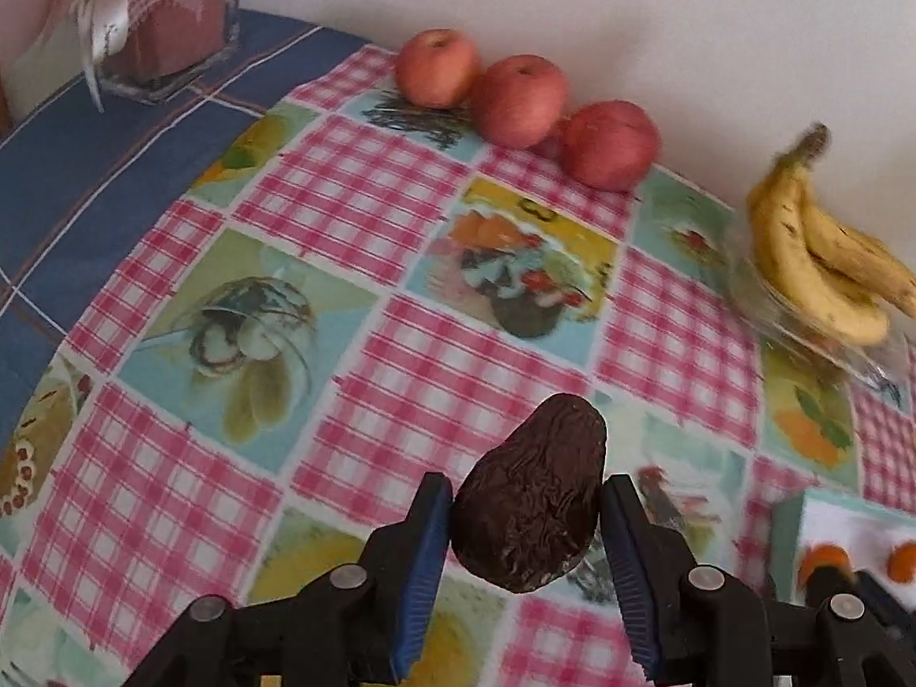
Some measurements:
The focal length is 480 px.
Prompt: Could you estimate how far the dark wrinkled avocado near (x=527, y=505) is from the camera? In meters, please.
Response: 0.106 m

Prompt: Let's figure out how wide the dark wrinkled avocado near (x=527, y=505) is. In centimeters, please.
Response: 3.4 cm

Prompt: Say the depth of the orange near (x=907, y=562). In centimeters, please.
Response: 25.5 cm

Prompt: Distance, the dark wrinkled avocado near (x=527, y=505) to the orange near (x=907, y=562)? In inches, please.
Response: 13.8 in

